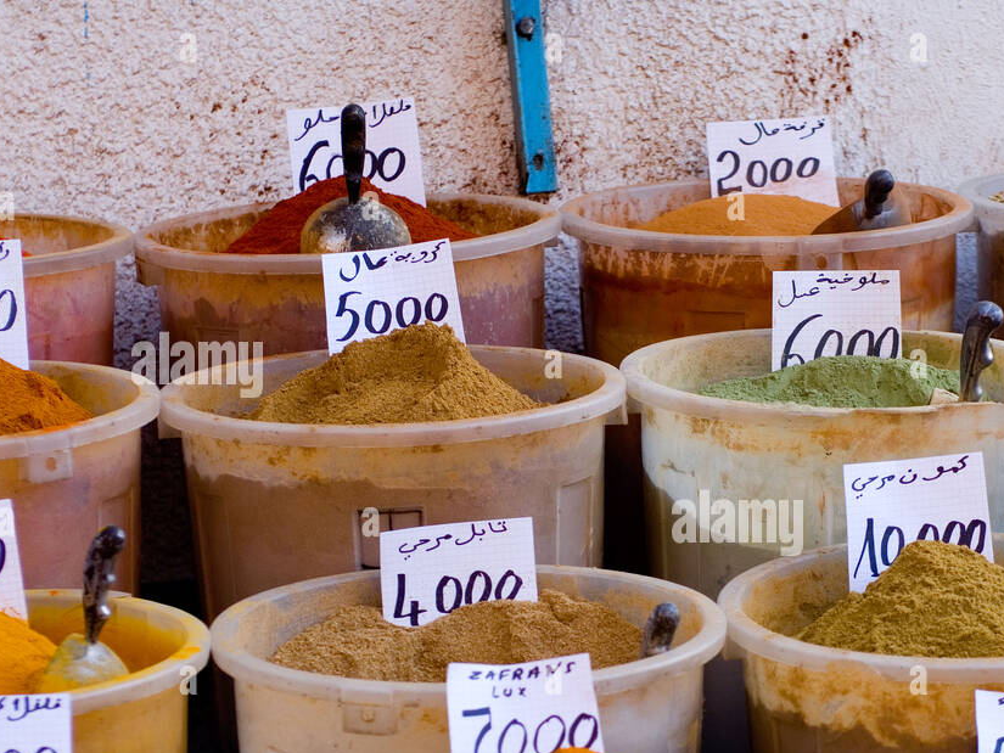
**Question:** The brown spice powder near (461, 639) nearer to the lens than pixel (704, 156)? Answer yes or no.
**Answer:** Yes.

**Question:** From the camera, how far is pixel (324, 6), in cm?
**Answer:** 284.5 centimetres.

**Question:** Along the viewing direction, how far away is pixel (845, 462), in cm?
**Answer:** 243.0 centimetres.

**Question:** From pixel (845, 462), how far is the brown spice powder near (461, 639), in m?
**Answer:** 0.396 metres.

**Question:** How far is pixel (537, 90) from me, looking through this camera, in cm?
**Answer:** 291.5 centimetres.

